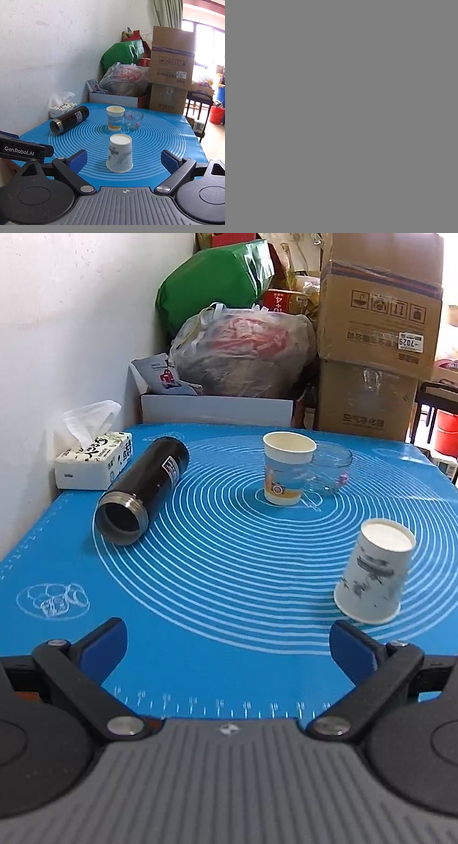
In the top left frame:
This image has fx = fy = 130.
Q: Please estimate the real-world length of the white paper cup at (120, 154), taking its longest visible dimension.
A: ~9.8 cm.
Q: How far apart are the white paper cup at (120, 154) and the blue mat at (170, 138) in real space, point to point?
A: ~26.8 cm.
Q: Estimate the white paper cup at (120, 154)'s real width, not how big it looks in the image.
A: ~5.7 cm.
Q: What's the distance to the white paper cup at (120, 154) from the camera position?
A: ~28.4 cm.
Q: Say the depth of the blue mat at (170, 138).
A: ~47.9 cm.
